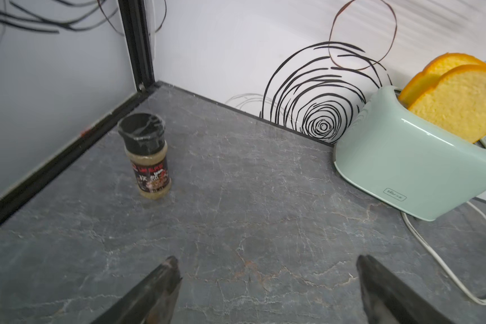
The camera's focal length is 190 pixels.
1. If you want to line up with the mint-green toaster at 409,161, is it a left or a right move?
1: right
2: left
1: right
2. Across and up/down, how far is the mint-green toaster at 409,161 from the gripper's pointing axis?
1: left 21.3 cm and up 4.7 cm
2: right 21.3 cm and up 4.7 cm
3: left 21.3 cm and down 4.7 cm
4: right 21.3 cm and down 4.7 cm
4: right 21.3 cm and down 4.7 cm
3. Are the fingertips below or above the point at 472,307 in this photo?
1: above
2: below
1: above
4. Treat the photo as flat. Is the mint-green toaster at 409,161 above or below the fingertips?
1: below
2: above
2: above
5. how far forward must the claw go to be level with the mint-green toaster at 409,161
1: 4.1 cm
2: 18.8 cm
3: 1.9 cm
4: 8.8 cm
2: 18.8 cm
